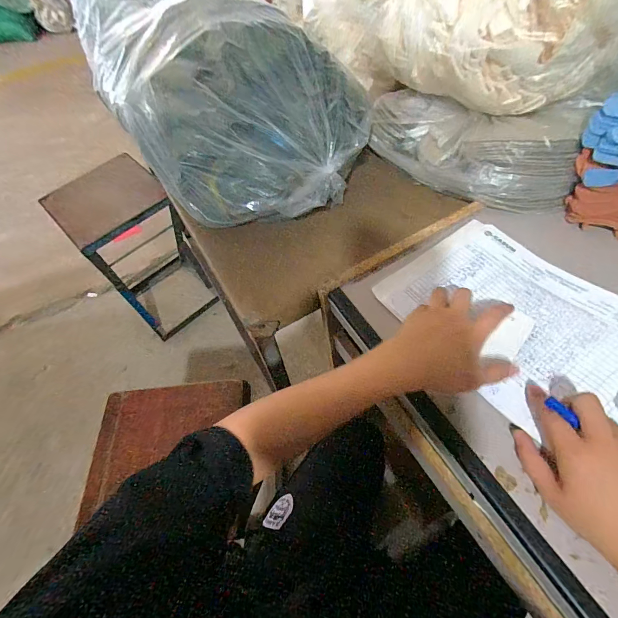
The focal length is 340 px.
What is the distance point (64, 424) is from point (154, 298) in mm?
585

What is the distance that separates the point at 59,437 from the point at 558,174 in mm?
1573

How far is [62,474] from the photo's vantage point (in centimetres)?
120.9

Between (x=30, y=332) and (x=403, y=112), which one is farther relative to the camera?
(x=30, y=332)

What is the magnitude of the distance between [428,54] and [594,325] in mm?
467

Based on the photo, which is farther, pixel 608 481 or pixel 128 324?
pixel 128 324

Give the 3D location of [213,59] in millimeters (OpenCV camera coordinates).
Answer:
(-127, -337, 506)

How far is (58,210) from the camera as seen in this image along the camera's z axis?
1143 mm

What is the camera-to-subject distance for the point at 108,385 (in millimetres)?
1301

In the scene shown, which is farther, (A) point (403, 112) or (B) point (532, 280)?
(A) point (403, 112)

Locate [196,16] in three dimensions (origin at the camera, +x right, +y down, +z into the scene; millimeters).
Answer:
(-162, -426, 553)

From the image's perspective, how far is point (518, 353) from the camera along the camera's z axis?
390 mm

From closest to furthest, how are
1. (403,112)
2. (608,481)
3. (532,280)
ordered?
(608,481) < (532,280) < (403,112)

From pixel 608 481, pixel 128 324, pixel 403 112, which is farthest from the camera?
pixel 128 324

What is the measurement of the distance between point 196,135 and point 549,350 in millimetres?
534

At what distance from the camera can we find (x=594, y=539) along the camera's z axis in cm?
26.6

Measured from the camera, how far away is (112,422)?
73.9cm

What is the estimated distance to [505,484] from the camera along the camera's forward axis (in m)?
0.323

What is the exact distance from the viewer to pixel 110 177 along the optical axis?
3.997 feet

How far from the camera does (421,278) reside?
47.2cm

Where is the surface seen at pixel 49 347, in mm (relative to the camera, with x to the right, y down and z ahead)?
(-1019, 163, 1415)

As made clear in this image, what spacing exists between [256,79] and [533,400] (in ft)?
1.758

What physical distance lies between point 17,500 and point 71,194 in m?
1.021
